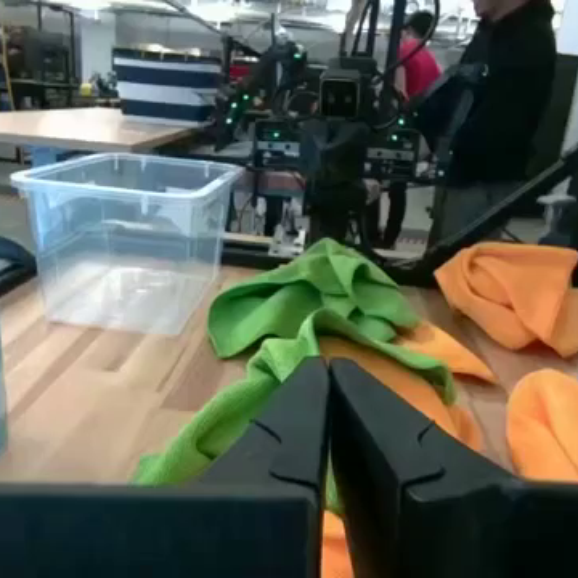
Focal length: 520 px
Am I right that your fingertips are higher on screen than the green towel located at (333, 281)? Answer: no
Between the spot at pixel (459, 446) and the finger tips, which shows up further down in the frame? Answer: the spot at pixel (459, 446)
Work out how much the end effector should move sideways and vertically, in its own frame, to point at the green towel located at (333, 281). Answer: right: 0.031 m; down: 0.093 m
